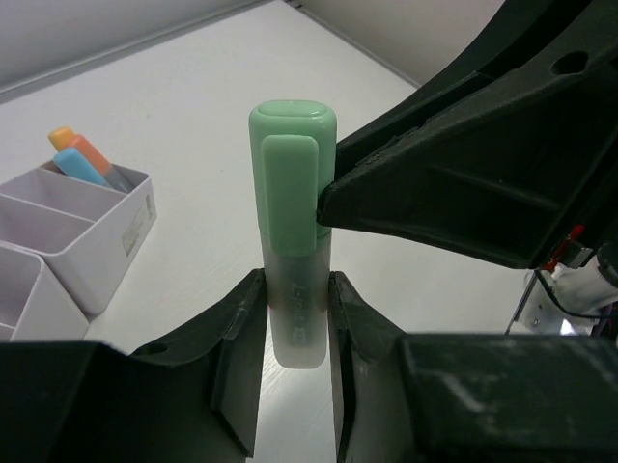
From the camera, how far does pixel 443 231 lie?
123 millimetres

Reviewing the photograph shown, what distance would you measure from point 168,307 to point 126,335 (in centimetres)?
4.8

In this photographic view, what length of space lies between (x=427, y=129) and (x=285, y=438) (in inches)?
13.59

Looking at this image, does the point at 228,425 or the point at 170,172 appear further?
the point at 170,172

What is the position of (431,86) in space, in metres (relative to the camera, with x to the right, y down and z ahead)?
(0.040, -0.051, 0.126)

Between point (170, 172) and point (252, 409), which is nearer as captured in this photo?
point (252, 409)

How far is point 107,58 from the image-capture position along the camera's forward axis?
59.7cm

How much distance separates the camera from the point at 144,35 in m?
0.658

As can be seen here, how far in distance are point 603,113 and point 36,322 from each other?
1.150 ft

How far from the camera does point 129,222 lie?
38.3 centimetres

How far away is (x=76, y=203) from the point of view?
383 mm

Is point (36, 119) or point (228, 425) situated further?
point (36, 119)

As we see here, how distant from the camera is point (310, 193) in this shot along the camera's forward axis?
103mm

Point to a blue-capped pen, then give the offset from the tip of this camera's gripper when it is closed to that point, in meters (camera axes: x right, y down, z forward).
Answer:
(82, 167), offset (-0.217, -0.083, 0.213)

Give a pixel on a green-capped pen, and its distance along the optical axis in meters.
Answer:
[293,193], 0.103 meters

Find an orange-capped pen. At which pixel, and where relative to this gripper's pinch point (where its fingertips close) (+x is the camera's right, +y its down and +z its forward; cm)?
(79, 146), offset (-22.3, -10.5, 21.9)

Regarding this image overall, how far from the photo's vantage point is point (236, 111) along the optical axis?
586mm

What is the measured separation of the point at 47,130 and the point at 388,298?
49.4 centimetres

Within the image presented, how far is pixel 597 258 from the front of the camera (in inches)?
17.70

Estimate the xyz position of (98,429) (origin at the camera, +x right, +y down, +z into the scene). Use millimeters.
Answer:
(-22, 20, 39)
